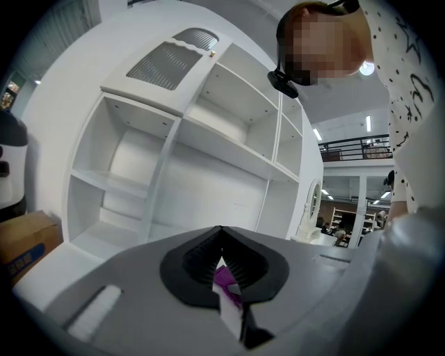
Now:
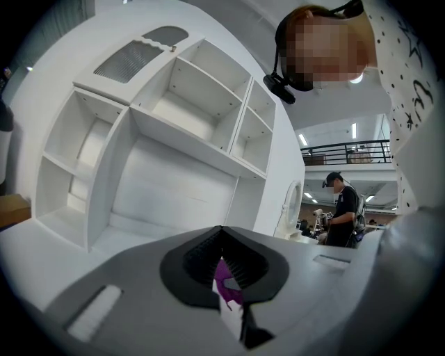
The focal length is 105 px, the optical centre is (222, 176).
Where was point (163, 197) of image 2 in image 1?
[203, 204]
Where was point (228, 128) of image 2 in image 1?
[266, 135]
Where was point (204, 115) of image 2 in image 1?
[236, 120]
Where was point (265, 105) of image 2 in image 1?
[292, 108]
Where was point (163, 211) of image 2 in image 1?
[203, 217]
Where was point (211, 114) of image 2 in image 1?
[244, 119]
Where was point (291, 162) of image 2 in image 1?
[313, 161]
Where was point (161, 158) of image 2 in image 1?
[200, 166]
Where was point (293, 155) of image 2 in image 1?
[314, 154]
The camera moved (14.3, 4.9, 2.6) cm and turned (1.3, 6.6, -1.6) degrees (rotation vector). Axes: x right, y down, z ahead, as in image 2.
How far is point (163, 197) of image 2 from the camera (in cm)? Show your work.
Match in image 1: (203, 204)
Lens distortion: too large to triangulate
Depth by eye ≈ 51.1 cm
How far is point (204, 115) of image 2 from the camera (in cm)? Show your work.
Match in image 1: (236, 120)
Lens distortion: too large to triangulate
Depth by eye ≈ 61.8 cm
